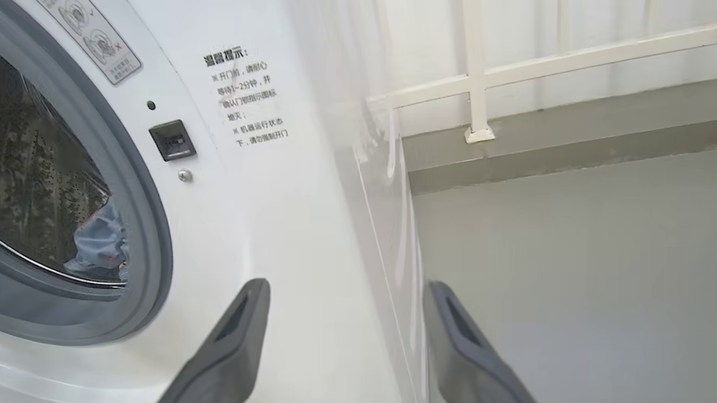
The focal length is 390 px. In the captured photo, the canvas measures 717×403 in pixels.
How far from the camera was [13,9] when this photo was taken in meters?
0.191

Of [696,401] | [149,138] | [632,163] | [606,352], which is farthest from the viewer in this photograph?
[632,163]

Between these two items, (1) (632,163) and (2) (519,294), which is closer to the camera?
(2) (519,294)

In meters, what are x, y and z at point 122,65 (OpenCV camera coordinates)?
(-0.125, -0.073, 0.201)

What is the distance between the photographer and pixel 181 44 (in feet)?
0.583

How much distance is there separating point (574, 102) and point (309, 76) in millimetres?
1045

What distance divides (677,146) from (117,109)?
3.542 ft

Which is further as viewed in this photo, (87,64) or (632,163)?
(632,163)

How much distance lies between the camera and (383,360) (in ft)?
0.881

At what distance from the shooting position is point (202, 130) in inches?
8.50

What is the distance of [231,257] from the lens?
25.7 centimetres

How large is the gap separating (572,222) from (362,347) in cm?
65.5

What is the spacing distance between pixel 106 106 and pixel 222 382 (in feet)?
0.681

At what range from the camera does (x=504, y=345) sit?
0.551 meters

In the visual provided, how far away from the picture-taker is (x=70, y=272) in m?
0.407

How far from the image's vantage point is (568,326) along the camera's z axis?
559 mm

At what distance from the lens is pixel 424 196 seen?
0.972m

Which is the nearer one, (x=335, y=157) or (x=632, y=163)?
(x=335, y=157)

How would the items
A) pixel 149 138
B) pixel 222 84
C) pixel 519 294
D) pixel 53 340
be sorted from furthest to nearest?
pixel 519 294 → pixel 53 340 → pixel 149 138 → pixel 222 84

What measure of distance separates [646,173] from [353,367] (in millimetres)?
876

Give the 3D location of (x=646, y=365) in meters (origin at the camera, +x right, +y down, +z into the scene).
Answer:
(0.357, 0.203, 0.476)

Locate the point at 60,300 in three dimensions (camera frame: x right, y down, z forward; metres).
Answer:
(-0.302, 0.100, 0.365)

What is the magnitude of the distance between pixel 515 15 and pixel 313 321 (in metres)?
0.883
